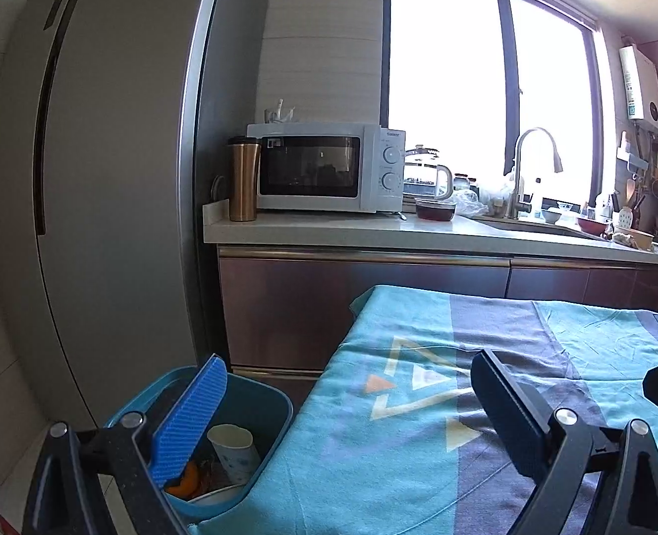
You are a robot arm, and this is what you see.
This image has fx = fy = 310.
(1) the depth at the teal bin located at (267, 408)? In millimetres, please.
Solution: 338 millimetres.
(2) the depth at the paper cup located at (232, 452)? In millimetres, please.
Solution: 318 millimetres.
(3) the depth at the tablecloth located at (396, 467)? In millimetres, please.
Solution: 182 millimetres.
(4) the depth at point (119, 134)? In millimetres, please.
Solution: 490 millimetres.
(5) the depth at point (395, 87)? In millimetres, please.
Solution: 1176 millimetres.
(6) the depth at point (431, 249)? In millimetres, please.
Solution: 670 millimetres.
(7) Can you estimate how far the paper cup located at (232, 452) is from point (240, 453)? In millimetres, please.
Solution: 10 millimetres.
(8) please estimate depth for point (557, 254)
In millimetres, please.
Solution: 666 millimetres.
